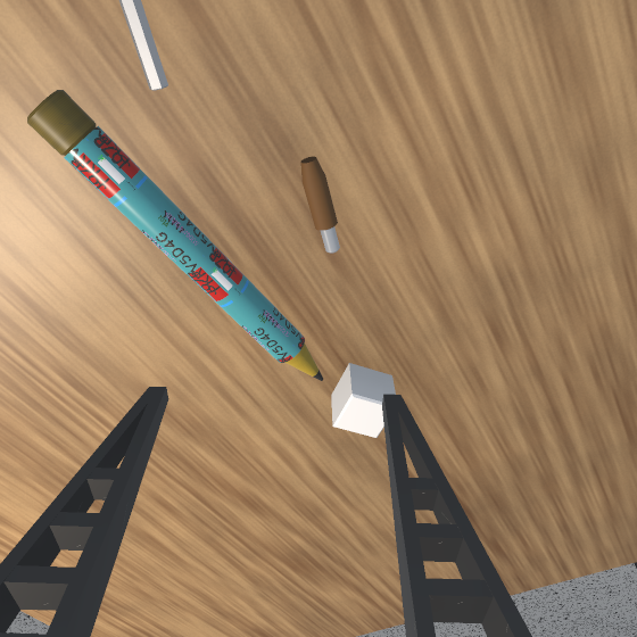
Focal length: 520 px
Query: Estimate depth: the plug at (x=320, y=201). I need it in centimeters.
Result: About 18.1 cm.
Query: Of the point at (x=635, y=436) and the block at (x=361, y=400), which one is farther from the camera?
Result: That would be the point at (x=635, y=436).
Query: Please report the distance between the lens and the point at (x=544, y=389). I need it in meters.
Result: Approximately 0.247 m.
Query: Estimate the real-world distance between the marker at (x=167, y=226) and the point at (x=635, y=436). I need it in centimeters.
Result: approx 24.9 cm
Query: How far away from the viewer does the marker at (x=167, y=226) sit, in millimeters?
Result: It's roughly 180 mm from the lens.
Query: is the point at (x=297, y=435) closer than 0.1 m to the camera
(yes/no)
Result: no
